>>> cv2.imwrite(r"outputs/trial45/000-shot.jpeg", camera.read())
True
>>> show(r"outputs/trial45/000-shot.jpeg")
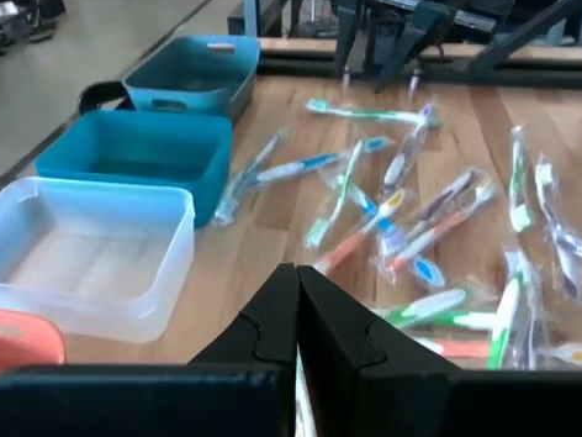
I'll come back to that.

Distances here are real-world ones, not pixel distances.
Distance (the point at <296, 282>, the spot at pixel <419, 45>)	33.3 cm
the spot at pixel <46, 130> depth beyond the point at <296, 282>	221.2 cm
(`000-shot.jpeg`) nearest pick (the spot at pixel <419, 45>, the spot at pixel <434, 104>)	the spot at pixel <419, 45>
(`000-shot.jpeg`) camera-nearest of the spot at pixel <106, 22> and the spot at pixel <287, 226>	the spot at pixel <287, 226>
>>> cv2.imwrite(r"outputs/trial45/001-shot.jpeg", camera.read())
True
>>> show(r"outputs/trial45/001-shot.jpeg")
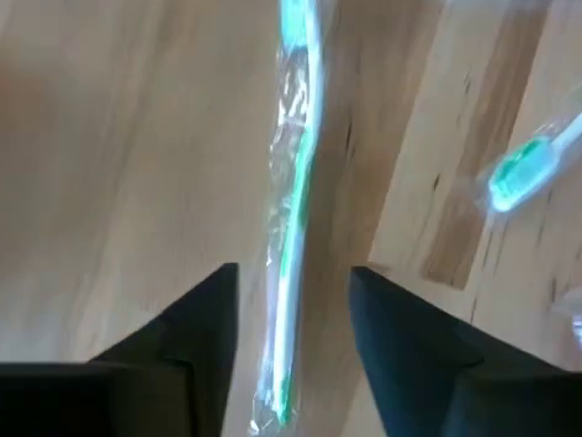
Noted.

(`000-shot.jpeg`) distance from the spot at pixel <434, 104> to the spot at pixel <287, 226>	34.9 cm
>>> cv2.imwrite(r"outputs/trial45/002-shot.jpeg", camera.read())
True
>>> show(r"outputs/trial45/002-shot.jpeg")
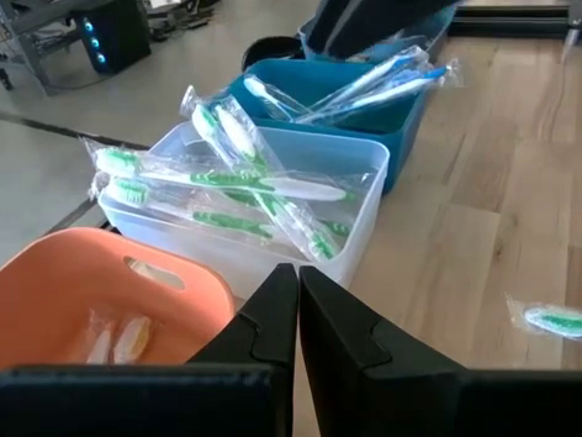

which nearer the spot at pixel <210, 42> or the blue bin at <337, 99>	the blue bin at <337, 99>
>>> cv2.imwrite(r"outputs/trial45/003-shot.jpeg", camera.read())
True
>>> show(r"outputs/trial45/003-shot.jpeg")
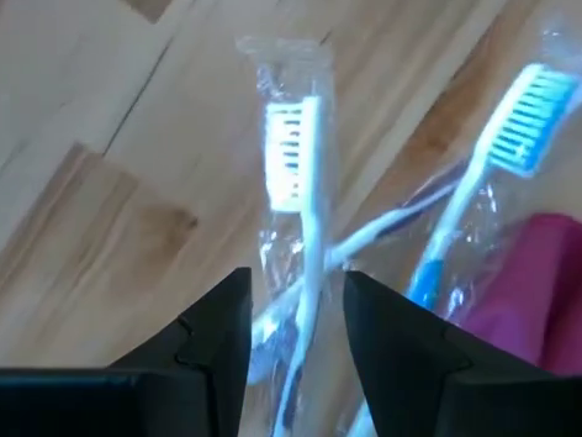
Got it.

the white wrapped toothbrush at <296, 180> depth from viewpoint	13.0 cm
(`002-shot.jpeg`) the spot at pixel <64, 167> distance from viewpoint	225.5 cm
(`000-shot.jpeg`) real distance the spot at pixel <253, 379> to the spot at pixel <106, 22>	467.8 cm
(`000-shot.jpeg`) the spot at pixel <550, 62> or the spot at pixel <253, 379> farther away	the spot at pixel <550, 62>
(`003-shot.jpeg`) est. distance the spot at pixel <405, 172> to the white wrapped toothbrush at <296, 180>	4.4 cm
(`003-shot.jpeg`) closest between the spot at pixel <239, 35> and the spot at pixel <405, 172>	the spot at pixel <239, 35>
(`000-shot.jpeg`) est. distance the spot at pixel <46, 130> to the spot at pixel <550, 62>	251.8 cm
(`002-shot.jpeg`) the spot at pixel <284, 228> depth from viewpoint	28.5 cm
